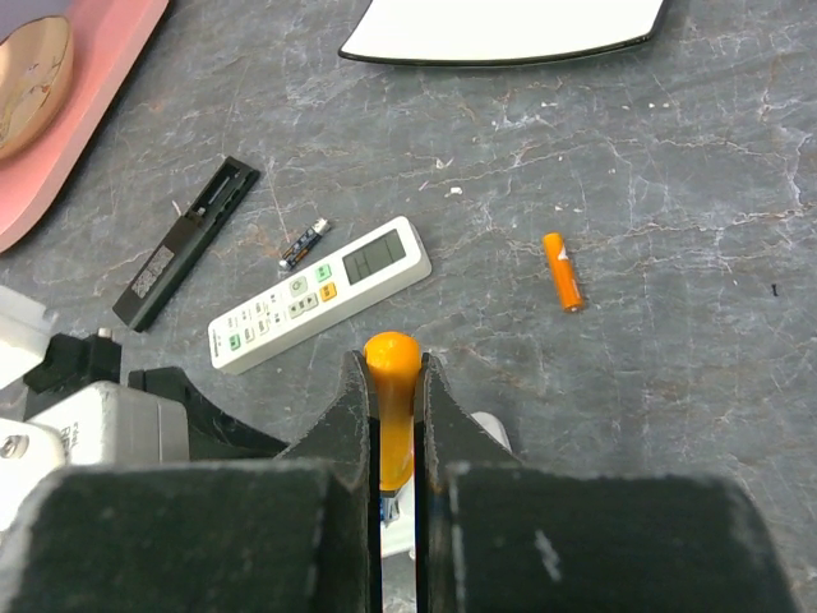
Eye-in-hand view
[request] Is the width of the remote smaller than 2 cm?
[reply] nope
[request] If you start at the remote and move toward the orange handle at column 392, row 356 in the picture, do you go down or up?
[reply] down
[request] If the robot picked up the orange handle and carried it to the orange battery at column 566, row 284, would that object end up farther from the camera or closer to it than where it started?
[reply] farther
